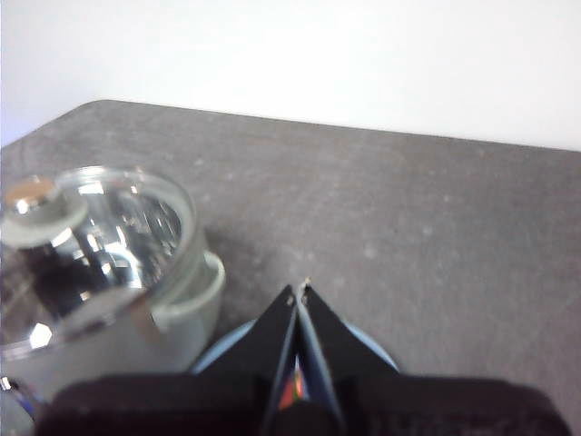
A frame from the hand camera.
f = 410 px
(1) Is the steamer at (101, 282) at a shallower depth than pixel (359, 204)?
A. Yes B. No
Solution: A
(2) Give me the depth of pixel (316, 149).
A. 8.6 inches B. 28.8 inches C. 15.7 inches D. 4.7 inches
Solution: B
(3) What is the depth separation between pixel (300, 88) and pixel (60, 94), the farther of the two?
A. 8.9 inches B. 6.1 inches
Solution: A
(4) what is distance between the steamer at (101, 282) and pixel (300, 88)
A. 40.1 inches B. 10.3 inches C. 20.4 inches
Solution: C
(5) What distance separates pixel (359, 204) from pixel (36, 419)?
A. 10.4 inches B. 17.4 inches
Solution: B
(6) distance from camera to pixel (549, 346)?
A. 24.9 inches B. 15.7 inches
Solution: B
